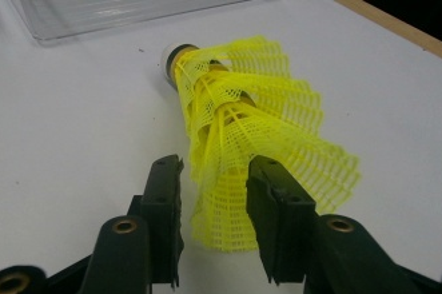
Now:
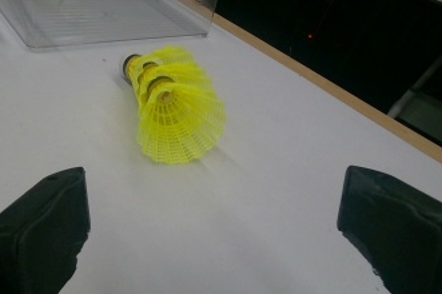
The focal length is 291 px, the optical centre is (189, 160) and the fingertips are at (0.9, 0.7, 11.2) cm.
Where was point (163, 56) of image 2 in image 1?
[235, 54]
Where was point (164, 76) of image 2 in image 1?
[238, 91]
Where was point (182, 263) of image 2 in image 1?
out of view
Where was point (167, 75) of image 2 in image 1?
[244, 90]
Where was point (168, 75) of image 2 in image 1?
[246, 90]
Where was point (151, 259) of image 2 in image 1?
out of view
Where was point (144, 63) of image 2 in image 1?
[203, 61]
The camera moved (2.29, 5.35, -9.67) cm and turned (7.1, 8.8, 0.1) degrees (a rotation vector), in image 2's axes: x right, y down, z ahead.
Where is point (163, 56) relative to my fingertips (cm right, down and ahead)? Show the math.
In image 1: (235, 54)
Lens distortion: small
With the camera's turn undone = (235, 54) rotated by (-7.1, -8.8, -0.1) degrees = (189, 94)
Disparity in y = 94 - 56 = 38 px
Pixels from centre = 94 - 160 = -66 px
Depth = (focal length · move down - pixels from centre · move ahead) / disparity = (291 · 5.35 - (-66) · (-9.67)) / 38 = (1556.85 - 638.22) / 38 = 918.63 / 38 = 24.2 cm
Right of the camera = (x - centre x) · depth / focal length = (163 - 189) · 24.2 / 291 = -2.2 cm
Down from the camera = (y - centre y) · depth / focal length = (56 - 160) · 24.2 / 291 = -8.6 cm
Offset = (right, down, depth) - fingertips = (-2.2, -8.6, 24.2) - (0.9, 0.7, 11.2) = (-3.1, -9.3, 13.0) cm
Is that point where the fingertips would close? no
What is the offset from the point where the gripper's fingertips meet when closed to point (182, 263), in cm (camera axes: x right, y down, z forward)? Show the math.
In image 1: out of view, so can't triangulate
Depth ≈ 16.9 cm
Right of the camera = (x - centre x) · depth / focal length = (182 - 189) · 16.9 / 291 = -0.4 cm
Down from the camera = (y - centre y) · depth / focal length = (263 - 160) · 16.9 / 291 = 6.0 cm
Offset = (right, down, depth) - fingertips = (-0.4, 6.0, 16.9) - (0.9, 0.7, 11.2) = (-1.3, 5.3, 5.7) cm
Is that point where the fingertips would close? no
